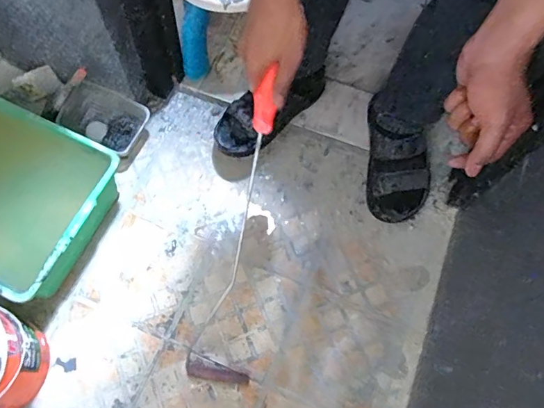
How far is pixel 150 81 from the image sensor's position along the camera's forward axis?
891 millimetres

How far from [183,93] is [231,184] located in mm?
248

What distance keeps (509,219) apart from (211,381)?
1.816ft

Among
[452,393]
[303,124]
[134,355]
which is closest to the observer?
[452,393]

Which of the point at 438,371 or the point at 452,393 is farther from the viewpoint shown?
the point at 438,371

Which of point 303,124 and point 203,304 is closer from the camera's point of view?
point 203,304

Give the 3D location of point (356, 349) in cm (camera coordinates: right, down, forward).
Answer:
(15.4, 26.8, 77.0)

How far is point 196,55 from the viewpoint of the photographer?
872 mm

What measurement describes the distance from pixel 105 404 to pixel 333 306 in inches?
17.91

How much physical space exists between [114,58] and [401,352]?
756mm

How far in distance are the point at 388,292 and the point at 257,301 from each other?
252 millimetres

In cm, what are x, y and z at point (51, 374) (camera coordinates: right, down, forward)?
(-40.0, 30.9, 70.8)

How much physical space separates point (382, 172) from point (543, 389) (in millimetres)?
483

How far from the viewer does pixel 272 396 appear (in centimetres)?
72.8

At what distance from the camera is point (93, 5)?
0.679 metres

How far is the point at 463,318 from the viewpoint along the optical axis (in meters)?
0.649

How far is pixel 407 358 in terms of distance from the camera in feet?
2.510

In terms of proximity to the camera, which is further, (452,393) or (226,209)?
(226,209)

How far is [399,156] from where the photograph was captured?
83.8 centimetres

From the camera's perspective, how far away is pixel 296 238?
0.850 m

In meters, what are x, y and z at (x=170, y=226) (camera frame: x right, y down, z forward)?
(-0.208, 0.046, 0.843)

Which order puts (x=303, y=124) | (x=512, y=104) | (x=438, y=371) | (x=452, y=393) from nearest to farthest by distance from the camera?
(x=512, y=104)
(x=452, y=393)
(x=438, y=371)
(x=303, y=124)

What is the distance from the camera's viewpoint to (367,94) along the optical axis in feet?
3.113
